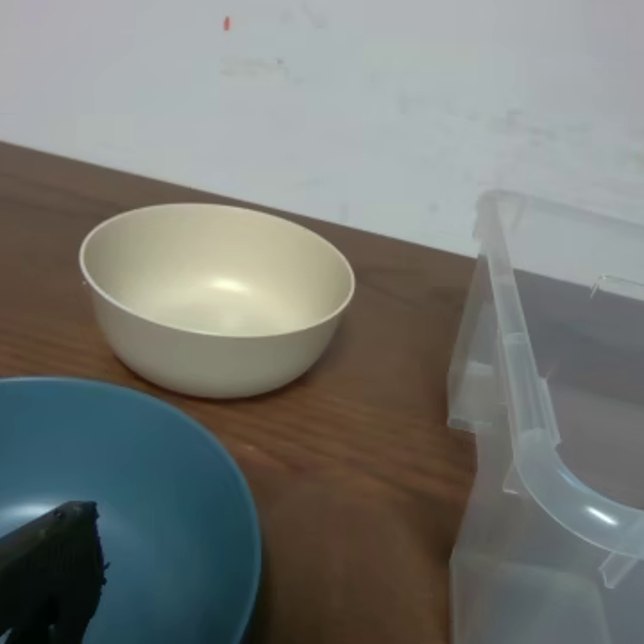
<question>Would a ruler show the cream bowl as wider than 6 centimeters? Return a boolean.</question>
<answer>true</answer>
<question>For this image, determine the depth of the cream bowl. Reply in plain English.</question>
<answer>The cream bowl sits 43.9 centimeters from the camera.</answer>
